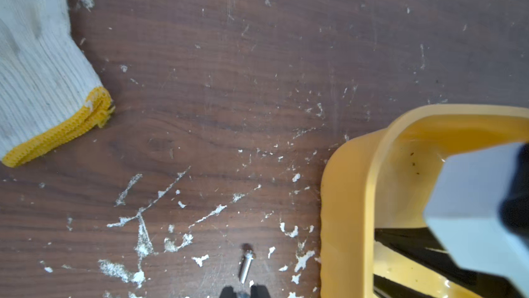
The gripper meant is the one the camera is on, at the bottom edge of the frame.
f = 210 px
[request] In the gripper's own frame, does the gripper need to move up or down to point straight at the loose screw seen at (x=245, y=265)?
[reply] Down.
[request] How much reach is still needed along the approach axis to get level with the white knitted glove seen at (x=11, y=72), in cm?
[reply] 7.5 centimetres.
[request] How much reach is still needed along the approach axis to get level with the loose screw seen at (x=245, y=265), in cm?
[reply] 5.6 centimetres.
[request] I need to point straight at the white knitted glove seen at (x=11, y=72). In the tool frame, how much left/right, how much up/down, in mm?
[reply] Left: 135 millimetres and up: 83 millimetres.
